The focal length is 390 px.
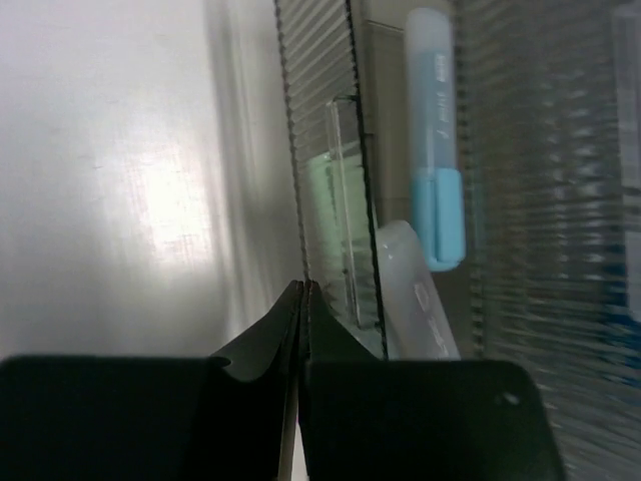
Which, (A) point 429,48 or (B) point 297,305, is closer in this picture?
(B) point 297,305

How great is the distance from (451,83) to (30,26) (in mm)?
182

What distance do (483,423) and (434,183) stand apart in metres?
0.147

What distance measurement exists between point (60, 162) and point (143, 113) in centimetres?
4.3

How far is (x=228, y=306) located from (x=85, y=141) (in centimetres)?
10.1

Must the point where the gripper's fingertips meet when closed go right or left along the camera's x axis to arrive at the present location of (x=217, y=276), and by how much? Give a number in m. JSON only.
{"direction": "left", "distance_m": 0.046}

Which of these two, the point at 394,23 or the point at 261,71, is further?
the point at 394,23

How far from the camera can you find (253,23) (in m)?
0.211

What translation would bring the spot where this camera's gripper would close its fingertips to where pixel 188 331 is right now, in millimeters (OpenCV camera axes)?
(-59, 25, 43)

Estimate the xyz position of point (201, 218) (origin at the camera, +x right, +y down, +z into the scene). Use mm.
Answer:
(-60, -14, 197)

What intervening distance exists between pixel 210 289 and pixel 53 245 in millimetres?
71

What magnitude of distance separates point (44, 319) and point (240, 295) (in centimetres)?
8.6

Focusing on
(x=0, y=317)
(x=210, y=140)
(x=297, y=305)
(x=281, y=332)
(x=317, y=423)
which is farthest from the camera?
(x=210, y=140)

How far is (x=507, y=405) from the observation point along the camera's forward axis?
1.24 inches

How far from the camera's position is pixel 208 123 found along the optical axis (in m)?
0.199

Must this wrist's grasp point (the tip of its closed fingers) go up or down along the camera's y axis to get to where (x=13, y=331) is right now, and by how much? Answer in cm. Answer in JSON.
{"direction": "down", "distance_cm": 1.9}

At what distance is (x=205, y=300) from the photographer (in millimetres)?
197

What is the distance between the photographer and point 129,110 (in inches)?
7.18

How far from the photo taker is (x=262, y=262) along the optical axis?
8.31 inches

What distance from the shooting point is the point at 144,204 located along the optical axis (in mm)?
185

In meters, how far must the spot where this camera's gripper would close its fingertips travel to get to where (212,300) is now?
0.070

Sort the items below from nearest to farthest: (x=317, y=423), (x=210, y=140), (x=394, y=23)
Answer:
(x=317, y=423)
(x=210, y=140)
(x=394, y=23)

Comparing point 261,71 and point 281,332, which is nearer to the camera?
point 281,332

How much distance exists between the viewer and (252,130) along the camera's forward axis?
8.26 inches

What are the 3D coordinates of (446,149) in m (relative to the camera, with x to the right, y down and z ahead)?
(0.054, -0.042, 0.170)

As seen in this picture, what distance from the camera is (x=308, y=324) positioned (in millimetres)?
101

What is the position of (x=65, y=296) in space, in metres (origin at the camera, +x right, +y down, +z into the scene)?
(-0.111, 0.022, 0.169)
